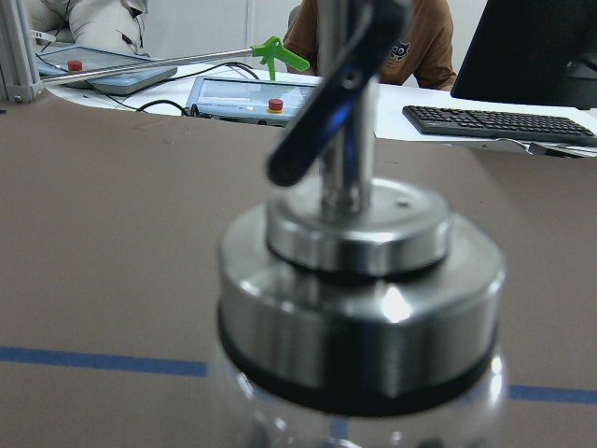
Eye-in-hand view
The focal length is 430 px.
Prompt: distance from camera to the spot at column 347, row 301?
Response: around 15.1 centimeters

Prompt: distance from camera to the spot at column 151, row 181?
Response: around 43.3 centimeters

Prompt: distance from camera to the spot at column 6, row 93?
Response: around 53.9 centimeters

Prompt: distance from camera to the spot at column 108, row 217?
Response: around 37.3 centimeters

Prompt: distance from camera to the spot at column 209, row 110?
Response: around 83.4 centimeters

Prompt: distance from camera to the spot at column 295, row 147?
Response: around 14.6 centimeters

